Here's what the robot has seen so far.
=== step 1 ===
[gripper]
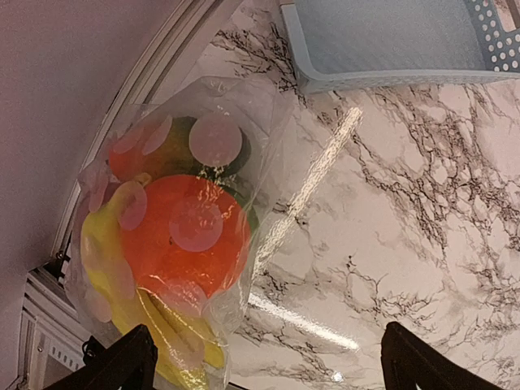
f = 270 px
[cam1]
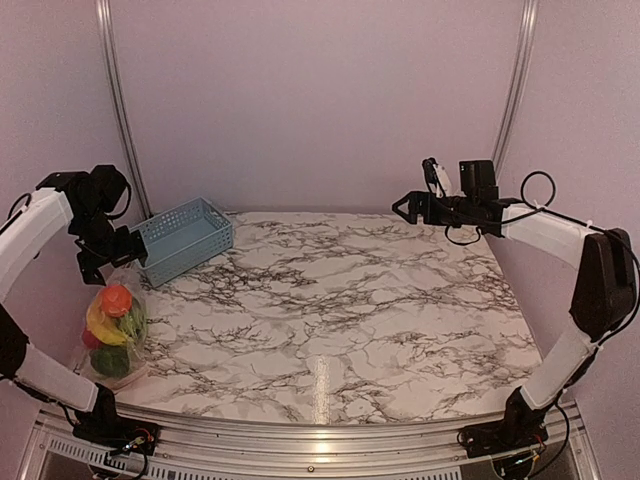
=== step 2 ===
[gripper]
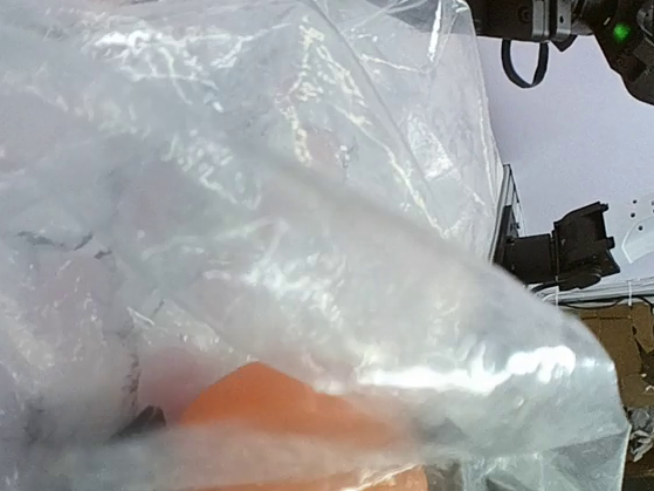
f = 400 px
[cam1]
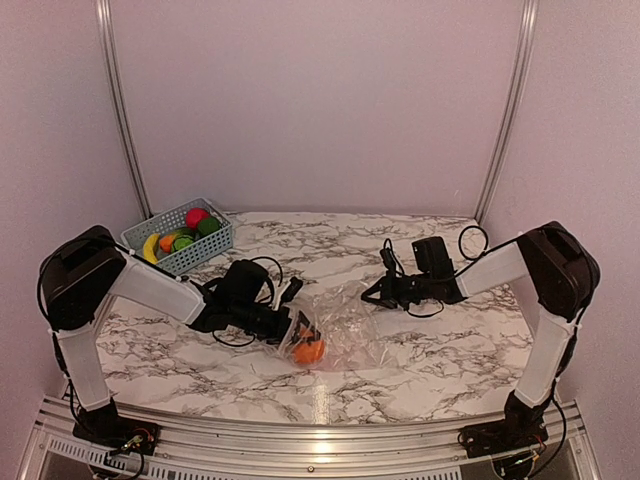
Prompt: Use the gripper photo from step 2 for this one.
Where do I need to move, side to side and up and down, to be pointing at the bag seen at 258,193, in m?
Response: left by 0.011 metres / up by 0.040 metres

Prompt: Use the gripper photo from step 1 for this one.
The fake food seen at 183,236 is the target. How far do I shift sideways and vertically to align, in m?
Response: left by 0.040 metres / up by 0.019 metres

